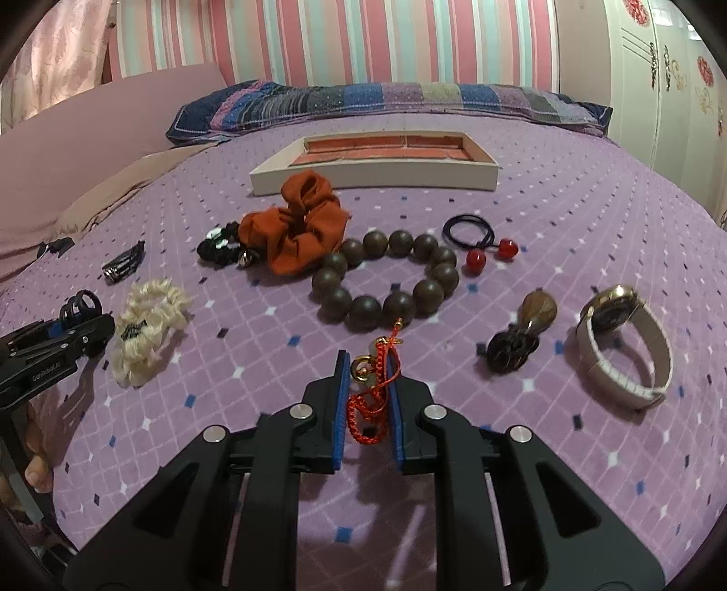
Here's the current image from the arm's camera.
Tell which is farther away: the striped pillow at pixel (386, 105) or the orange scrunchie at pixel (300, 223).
the striped pillow
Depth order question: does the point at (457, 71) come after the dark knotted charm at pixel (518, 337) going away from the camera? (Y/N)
Y
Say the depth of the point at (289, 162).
46.8 centimetres
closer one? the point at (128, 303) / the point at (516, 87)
the point at (128, 303)
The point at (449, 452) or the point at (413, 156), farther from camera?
the point at (413, 156)
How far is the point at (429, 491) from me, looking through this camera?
9.4 centimetres
